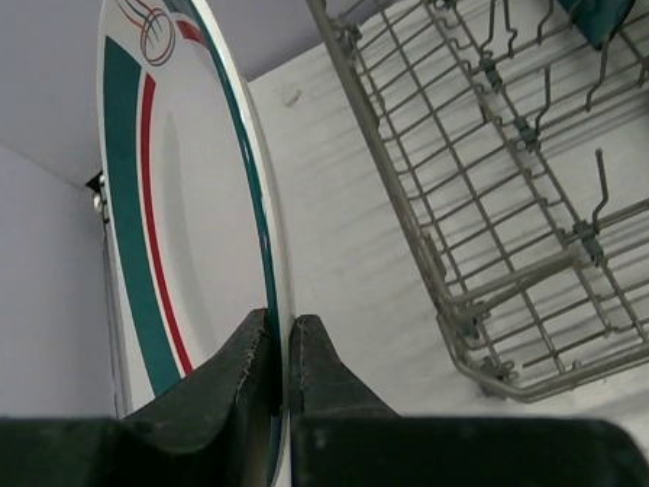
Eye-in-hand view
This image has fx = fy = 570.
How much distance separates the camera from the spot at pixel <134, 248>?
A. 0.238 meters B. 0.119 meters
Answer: A
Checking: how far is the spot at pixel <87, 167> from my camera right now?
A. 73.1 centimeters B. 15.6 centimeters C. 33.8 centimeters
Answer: A
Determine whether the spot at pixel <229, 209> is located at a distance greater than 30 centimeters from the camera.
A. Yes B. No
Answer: B
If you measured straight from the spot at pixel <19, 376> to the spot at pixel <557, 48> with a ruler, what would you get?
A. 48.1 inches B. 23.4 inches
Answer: B
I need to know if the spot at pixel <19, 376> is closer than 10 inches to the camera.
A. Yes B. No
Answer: B
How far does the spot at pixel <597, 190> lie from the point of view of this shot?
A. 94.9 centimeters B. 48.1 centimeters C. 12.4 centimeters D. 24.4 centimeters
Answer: B
